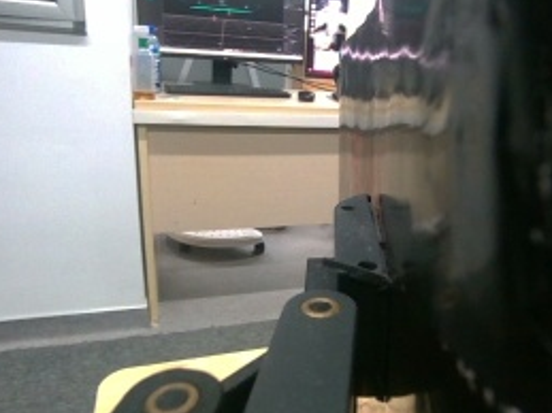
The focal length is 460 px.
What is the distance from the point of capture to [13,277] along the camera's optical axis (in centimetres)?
147.4

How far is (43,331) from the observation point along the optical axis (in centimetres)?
152.7

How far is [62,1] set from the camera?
1258 millimetres

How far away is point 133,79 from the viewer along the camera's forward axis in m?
1.380

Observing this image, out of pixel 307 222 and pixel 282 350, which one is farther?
pixel 307 222

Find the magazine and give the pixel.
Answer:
(544, 218)

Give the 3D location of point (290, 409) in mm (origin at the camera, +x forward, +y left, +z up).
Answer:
(55, -2, -24)

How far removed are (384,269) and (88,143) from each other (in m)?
1.421

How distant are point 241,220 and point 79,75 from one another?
2.065 ft

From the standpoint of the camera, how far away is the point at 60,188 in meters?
1.416

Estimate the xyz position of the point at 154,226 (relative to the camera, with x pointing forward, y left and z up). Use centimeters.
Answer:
(152.1, 37.7, -6.4)

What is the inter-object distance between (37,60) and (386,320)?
4.682 ft

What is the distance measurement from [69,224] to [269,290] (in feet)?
2.431

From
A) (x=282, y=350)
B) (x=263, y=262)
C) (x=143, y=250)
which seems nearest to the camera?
(x=282, y=350)

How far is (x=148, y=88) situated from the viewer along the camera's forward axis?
1.455 m

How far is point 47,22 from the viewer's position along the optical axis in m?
1.269

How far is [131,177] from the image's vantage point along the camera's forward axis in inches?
56.88

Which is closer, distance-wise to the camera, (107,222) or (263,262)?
(107,222)
